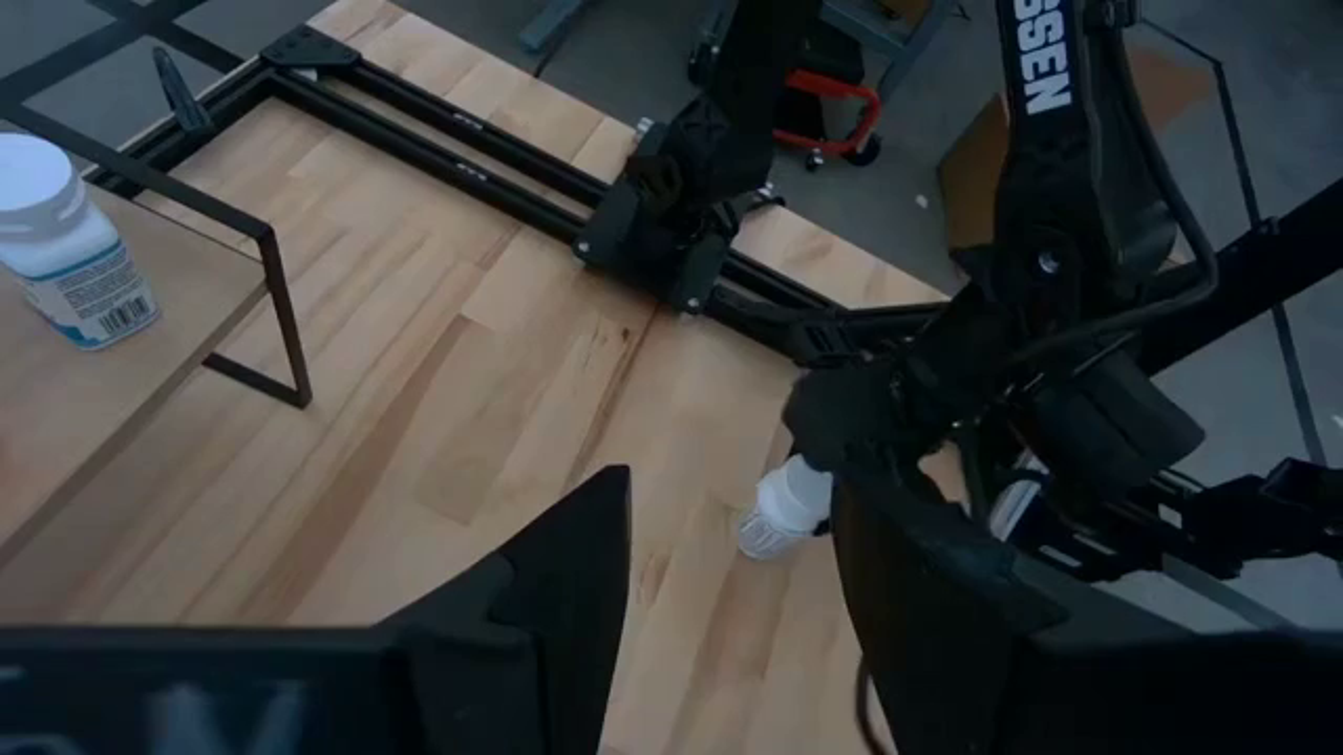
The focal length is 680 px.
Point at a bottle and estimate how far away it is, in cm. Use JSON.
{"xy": [790, 512], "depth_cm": 47.6}
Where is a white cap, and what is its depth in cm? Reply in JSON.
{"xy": [38, 181], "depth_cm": 24.9}
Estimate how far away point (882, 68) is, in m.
2.205
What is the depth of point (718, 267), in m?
0.615
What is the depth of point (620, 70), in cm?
212.7
